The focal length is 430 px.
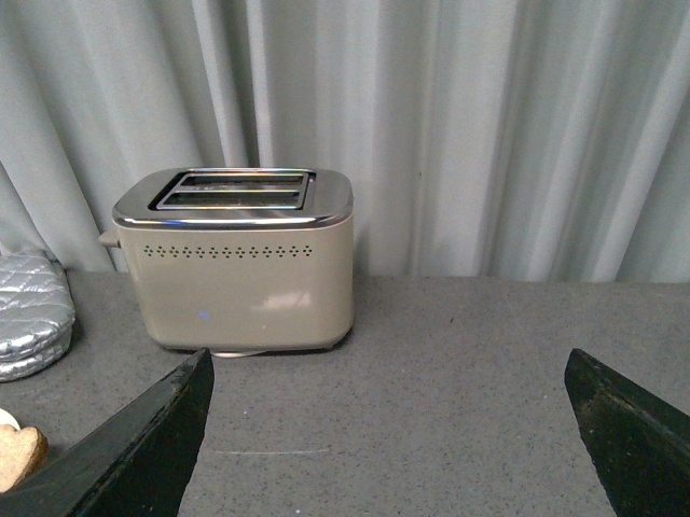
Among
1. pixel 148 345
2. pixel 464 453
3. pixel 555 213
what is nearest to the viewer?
pixel 464 453

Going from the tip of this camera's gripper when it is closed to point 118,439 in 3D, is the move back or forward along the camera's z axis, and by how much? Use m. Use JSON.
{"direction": "back", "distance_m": 0.032}

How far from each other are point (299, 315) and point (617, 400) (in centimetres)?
39.9

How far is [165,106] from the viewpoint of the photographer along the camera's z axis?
1.775 feet

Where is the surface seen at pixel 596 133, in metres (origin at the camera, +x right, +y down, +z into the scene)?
(0.327, -0.171, 0.554)

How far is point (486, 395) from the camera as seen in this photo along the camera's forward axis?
45.3cm

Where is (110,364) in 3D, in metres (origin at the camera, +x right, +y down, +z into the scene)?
(-0.274, 0.118, 0.497)

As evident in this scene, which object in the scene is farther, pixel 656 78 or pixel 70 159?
pixel 70 159

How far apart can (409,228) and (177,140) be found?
35.5 cm

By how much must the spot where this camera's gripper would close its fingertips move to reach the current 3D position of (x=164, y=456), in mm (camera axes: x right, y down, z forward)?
(-41, 12, -23)

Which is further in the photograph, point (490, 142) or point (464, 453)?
point (490, 142)

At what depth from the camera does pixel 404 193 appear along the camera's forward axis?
2.087 ft

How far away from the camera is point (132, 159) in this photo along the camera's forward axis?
582 millimetres

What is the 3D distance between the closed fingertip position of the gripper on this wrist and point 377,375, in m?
0.394

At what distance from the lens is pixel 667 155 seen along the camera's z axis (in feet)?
1.862

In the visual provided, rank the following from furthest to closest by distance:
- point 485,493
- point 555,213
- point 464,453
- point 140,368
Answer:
point 555,213
point 140,368
point 464,453
point 485,493

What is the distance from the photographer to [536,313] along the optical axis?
0.579m

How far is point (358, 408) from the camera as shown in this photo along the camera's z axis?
43.9 centimetres

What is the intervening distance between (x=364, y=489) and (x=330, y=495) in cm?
3.0

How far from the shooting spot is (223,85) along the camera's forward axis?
53.9cm

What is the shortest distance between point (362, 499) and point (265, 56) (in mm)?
497

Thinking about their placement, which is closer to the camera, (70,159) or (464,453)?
(464,453)

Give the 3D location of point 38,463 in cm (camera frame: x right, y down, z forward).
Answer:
(-25.9, 16.9, 35.9)

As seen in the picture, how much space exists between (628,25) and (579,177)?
0.181 metres

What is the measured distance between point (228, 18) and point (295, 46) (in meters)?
0.087

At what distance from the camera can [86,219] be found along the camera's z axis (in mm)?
637

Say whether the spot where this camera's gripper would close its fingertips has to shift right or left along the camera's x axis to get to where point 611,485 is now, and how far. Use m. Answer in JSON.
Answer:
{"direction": "right", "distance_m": 0.045}
